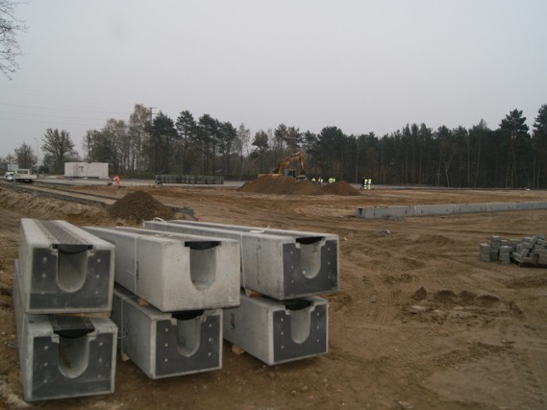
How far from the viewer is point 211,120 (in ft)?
245

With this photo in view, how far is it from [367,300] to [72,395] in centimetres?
515

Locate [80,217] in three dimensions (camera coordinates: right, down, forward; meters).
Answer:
(-7.42, 0.48, 17.68)

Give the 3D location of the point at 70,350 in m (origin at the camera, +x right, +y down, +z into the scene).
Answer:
(-1.81, 1.30, 4.10)

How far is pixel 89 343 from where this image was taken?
3.84 m

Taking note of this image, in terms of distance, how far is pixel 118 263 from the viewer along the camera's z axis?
16.7 ft

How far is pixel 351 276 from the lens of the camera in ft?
30.7

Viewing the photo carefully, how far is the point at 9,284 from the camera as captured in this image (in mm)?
6900

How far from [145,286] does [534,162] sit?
259 feet

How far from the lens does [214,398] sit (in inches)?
163

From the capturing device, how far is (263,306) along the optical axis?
458 cm

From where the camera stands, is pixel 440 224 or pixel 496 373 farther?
pixel 440 224

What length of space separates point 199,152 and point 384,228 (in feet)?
202

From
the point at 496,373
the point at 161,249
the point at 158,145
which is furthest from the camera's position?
the point at 158,145

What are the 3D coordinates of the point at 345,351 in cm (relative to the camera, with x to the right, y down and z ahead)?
(85, 173, 545)

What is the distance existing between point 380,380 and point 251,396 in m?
1.37

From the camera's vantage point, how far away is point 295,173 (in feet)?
143

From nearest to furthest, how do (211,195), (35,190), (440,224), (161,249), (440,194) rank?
(161,249)
(440,224)
(35,190)
(211,195)
(440,194)

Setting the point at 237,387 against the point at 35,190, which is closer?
the point at 237,387

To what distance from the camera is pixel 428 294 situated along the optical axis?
8.11 metres

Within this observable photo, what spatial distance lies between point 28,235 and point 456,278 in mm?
7784

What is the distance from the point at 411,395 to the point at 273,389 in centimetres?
132

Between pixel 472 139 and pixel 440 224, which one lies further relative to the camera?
pixel 472 139
